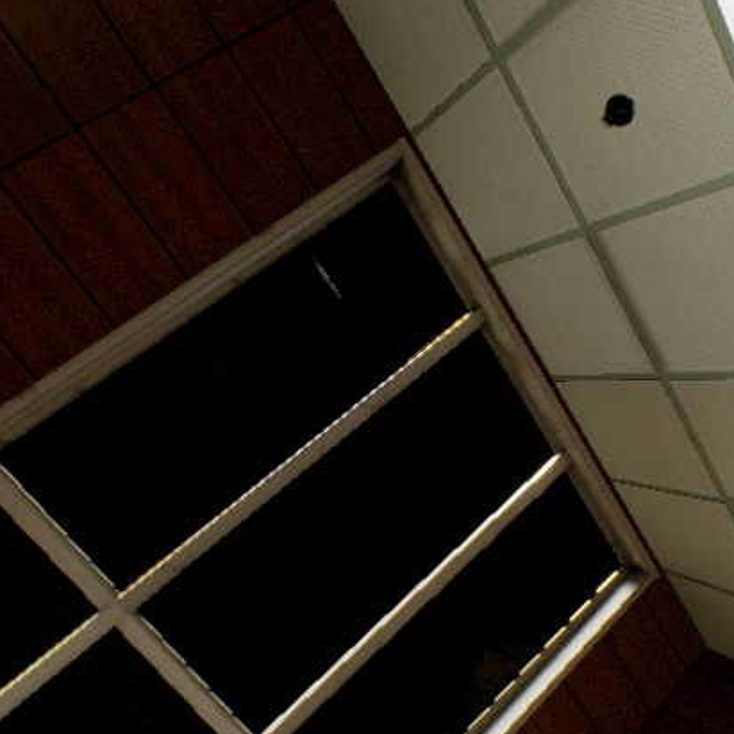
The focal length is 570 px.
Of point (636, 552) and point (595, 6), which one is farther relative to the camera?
point (636, 552)

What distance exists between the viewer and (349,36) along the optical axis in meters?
3.87

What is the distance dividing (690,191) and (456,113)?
1440 millimetres

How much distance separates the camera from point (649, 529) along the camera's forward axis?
4564mm

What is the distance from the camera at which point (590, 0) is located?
8.40 ft

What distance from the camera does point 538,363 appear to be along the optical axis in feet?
14.3

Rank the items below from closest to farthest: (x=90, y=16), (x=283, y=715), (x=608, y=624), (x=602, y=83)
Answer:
(x=602, y=83) → (x=90, y=16) → (x=283, y=715) → (x=608, y=624)

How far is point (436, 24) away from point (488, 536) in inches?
132

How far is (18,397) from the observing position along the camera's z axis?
303cm

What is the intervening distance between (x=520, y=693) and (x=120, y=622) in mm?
3087

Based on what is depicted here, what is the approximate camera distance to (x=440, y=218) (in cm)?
407

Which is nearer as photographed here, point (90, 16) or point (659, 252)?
point (659, 252)

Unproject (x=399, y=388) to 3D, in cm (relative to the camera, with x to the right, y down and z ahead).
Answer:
(22, 17, 405)

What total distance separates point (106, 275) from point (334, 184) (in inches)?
59.4

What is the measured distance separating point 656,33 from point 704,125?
0.41m

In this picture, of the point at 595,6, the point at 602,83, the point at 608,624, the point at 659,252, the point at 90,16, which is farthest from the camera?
the point at 608,624

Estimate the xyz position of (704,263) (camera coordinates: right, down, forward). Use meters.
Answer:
(1.61, -0.48, 2.83)

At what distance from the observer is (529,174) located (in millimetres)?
3370

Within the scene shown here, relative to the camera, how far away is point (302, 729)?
375 centimetres

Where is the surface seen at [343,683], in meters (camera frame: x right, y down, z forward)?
(-0.17, 2.22, 3.81)

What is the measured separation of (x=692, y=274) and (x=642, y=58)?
1.02 metres

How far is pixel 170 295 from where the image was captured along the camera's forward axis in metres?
3.36

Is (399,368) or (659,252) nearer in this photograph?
(659,252)
